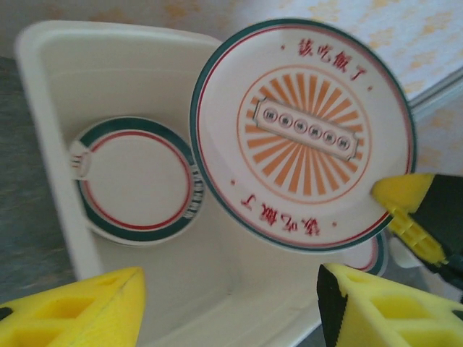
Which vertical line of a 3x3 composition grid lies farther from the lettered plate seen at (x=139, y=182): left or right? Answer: right
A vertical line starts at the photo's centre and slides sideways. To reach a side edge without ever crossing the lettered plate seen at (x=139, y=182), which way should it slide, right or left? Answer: right
